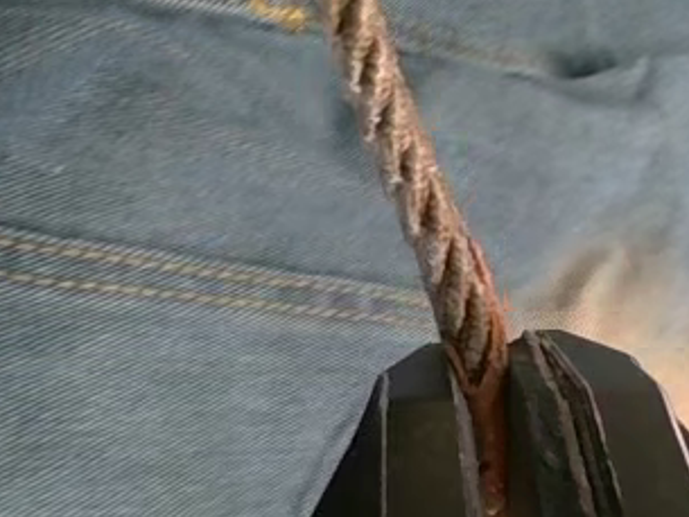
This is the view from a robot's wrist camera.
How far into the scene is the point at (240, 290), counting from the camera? Approximately 20.2 cm
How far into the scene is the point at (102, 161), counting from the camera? Approximately 18.1 cm
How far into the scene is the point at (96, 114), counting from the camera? Approximately 18.0 cm
